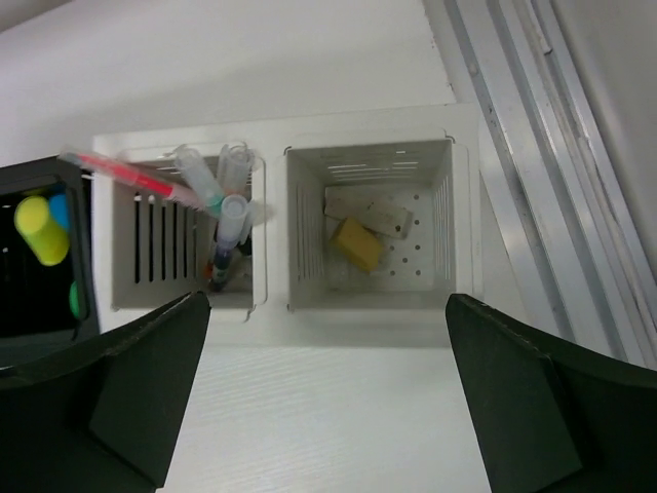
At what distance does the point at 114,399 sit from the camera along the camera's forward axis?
0.09m

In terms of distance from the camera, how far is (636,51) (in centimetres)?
29.1

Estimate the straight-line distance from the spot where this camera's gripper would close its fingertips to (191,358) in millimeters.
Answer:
50

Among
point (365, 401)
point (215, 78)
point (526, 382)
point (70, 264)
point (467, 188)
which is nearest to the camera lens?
point (526, 382)

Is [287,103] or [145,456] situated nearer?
[145,456]

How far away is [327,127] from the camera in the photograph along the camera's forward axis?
18.4 centimetres

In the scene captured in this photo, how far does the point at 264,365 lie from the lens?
317 millimetres

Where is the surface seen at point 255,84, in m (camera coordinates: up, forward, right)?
(0.130, 0.327, -0.057)

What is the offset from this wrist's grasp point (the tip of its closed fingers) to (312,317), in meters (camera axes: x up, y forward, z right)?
(-0.012, 0.034, -0.006)

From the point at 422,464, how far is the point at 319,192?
0.694 feet

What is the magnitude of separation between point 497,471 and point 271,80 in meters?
0.30

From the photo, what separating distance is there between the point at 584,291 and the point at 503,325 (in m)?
0.23

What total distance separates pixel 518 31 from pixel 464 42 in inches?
1.74

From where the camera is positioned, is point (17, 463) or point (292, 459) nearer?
point (17, 463)

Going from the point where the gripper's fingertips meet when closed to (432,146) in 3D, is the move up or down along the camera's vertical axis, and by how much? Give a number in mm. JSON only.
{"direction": "up", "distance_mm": 66}

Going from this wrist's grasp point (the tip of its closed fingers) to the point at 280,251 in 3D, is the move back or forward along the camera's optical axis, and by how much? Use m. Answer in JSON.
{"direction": "forward", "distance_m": 0.037}

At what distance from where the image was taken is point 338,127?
18.3 cm

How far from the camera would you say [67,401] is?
0.235 ft

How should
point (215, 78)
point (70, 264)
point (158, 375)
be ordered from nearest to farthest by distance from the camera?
point (158, 375), point (70, 264), point (215, 78)

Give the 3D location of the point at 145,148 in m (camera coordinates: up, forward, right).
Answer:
(0.048, 0.199, -0.089)

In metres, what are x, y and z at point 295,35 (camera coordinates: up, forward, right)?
(0.168, 0.324, -0.024)

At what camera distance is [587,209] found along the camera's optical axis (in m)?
0.30

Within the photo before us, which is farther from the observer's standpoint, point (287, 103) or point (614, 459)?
point (287, 103)

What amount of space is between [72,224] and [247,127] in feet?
0.34

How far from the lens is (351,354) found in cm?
30.6

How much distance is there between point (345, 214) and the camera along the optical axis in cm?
27.8

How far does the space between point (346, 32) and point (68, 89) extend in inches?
9.83
